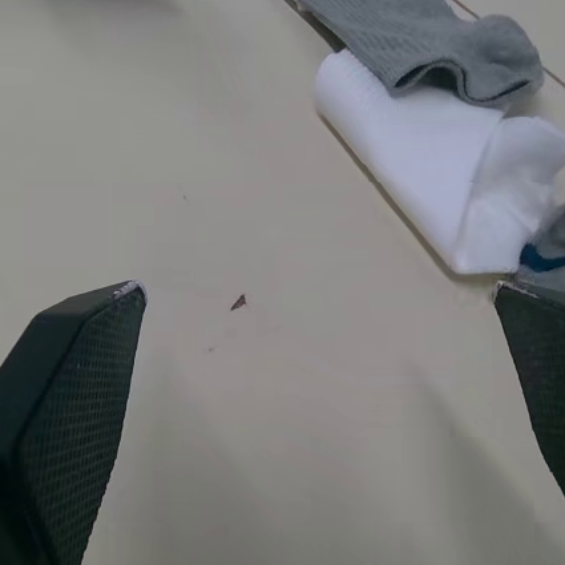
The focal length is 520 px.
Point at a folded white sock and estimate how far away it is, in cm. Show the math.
Location: (438, 173)
Opposite edges: (316, 108), (544, 217)
Span in pixels = sqrt((544 - 316)^2 + (217 - 108)^2) = 253 px
Actual span ≈ 10.2 cm
Distance from the camera = focal length * actual span / span in pixels = 520 * 10.2 / 253 = 21.0 cm
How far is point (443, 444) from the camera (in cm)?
14.6
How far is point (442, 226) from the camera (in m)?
0.187
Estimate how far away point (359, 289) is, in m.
0.176
